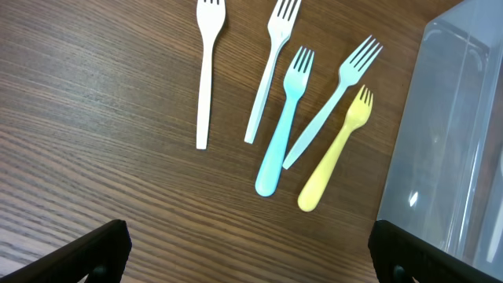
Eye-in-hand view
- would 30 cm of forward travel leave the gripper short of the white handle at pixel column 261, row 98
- nope
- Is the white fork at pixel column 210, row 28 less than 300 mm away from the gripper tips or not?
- yep
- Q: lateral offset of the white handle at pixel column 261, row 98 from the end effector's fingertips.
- right: 0.4 in
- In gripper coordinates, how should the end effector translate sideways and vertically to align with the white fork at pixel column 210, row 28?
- left: 1.6 in, then up: 2.4 in
